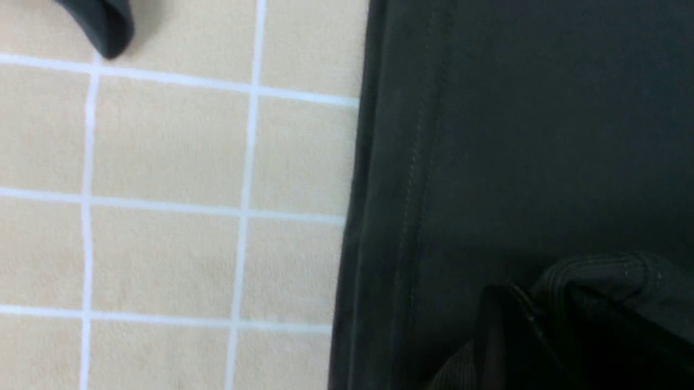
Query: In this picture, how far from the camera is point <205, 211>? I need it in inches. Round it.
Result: Close to 6in.
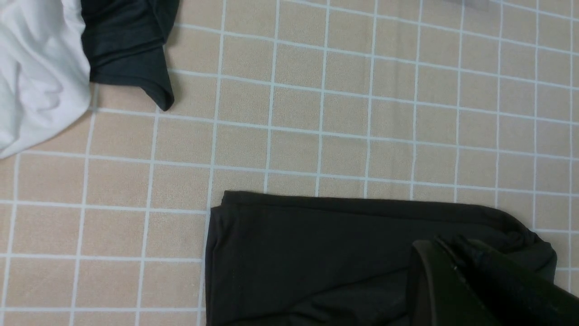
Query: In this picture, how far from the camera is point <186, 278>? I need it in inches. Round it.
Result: Close to 13in.
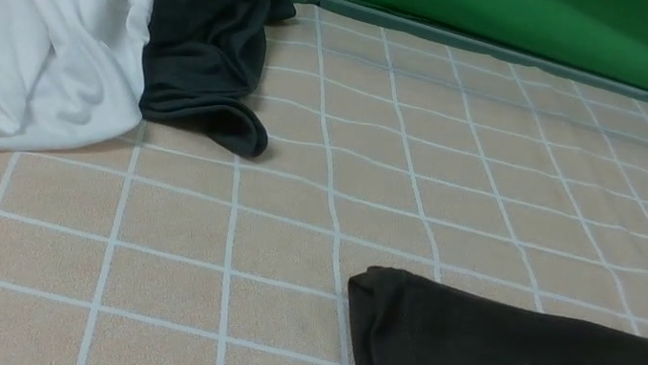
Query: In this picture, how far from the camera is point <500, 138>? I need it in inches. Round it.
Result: Close to 21in.
